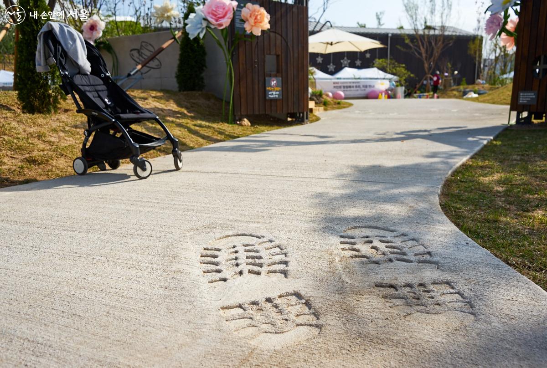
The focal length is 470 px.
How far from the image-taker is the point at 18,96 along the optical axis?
627 cm

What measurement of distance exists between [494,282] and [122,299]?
166 centimetres

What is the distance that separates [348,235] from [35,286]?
5.47ft

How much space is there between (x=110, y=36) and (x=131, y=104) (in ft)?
33.2

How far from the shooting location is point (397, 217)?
314cm

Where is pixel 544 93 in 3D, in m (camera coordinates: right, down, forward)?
(4.62, -1.55, 8.06)

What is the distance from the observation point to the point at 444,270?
2.28 metres

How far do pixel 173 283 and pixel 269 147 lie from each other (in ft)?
14.8

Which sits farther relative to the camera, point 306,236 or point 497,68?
point 497,68

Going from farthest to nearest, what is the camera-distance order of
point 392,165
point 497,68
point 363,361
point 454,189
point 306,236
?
point 497,68, point 392,165, point 454,189, point 306,236, point 363,361

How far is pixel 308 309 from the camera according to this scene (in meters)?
1.94

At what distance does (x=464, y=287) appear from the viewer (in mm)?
2096

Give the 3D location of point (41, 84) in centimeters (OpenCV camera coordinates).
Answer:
(-309, -133, 628)

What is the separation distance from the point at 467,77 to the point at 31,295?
1260 inches

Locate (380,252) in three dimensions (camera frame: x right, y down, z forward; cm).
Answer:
(58, 37, 253)

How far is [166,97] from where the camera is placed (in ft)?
30.6

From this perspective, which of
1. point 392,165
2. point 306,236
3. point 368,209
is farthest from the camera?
point 392,165

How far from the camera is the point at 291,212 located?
330 cm

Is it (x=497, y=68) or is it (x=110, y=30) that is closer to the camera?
(x=110, y=30)

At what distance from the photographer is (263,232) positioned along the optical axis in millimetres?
2863

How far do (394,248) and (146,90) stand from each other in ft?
27.5

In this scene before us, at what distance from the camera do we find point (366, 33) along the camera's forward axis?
28969mm

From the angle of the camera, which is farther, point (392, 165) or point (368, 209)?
point (392, 165)
